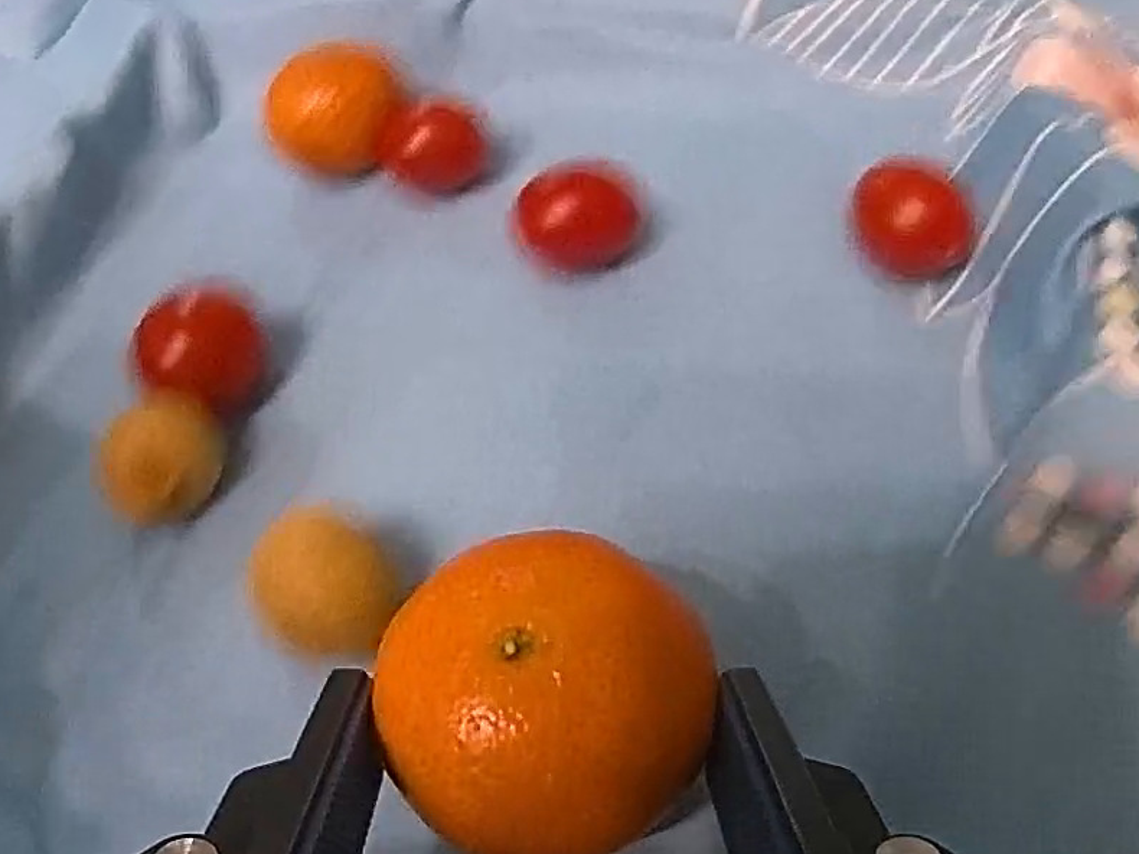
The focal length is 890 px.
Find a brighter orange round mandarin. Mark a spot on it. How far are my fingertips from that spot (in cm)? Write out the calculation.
Where the fingertips would meet: at (553, 707), depth: about 12.9 cm
Brighter orange round mandarin: at (547, 685), depth: about 9.7 cm
Forward = object depth - fingertip depth = 9.7 - 12.9 = -3.2 cm
Right of the fingertips: about -0.1 cm
Down from the fingertips: about -1.2 cm
Distance = sqrt(forward^2 + right^2 + down^2) = sqrt((-3.2)^2 + (-0.1)^2 + (-1.2)^2) = 3.4 cm
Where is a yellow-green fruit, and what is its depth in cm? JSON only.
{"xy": [162, 452], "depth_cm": 16.3}
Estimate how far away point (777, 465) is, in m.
0.165
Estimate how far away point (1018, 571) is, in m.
0.123
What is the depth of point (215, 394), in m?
0.180
